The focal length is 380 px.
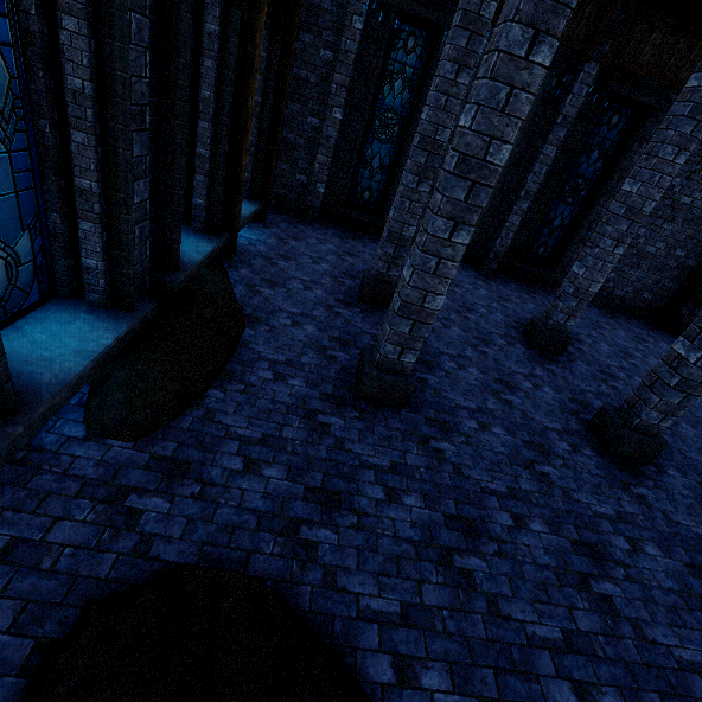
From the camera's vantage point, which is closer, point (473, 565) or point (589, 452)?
point (473, 565)

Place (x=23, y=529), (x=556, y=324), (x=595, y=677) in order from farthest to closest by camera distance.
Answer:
1. (x=556, y=324)
2. (x=595, y=677)
3. (x=23, y=529)

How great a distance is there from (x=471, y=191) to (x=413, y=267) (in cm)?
97

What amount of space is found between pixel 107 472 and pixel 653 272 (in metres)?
15.4

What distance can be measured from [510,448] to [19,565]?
17.1ft

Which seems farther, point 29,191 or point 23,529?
point 29,191

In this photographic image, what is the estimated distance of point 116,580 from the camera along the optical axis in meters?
2.77

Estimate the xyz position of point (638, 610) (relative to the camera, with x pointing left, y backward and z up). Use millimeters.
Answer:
(-2847, -3739, -2561)

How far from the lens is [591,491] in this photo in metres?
4.98

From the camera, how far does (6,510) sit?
2.95 meters

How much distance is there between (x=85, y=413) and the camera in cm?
383

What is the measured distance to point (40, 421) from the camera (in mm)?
3082

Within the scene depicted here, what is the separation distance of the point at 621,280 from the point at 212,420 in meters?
13.7

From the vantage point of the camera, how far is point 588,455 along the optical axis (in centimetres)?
562

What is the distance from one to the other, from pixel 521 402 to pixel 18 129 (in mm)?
6954

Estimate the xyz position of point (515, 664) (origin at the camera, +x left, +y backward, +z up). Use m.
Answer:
(-1.31, -3.03, -2.50)

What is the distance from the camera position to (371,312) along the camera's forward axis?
24.8ft

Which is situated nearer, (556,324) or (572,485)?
(572,485)

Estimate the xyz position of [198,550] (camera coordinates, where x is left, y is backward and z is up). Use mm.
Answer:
(1223, -3085, -1606)

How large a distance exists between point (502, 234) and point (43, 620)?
41.3 feet

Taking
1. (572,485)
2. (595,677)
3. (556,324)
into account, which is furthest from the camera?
(556,324)

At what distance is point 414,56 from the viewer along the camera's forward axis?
980 centimetres

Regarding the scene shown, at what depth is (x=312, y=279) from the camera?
8067mm
